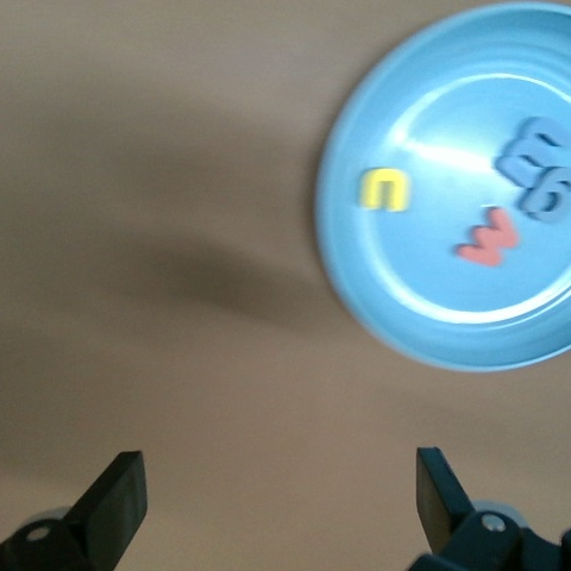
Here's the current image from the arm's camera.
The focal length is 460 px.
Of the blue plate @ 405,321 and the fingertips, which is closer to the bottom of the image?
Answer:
The fingertips are closer to the bottom edge than the blue plate @ 405,321.
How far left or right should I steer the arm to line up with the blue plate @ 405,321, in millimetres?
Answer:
Around 68 mm to the right.
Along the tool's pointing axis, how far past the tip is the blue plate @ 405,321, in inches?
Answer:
Close to 4.6 in.
